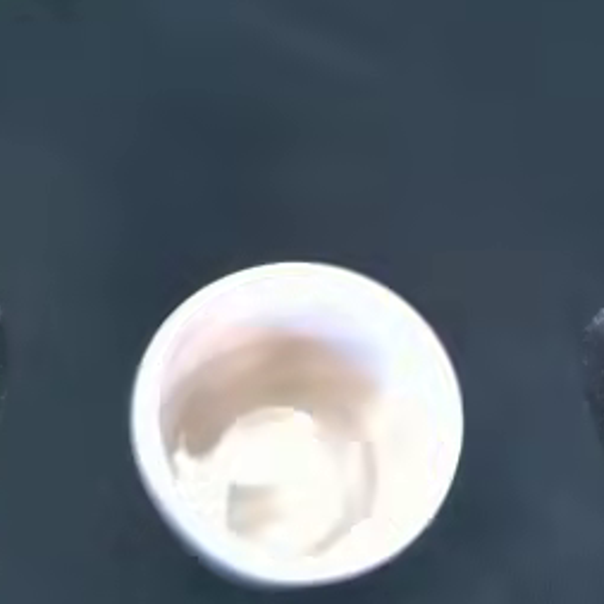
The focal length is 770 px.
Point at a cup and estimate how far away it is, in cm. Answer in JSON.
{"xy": [275, 438], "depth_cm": 26.0}
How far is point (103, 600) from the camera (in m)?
0.26
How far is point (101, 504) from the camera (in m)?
0.27
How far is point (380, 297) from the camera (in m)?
0.18
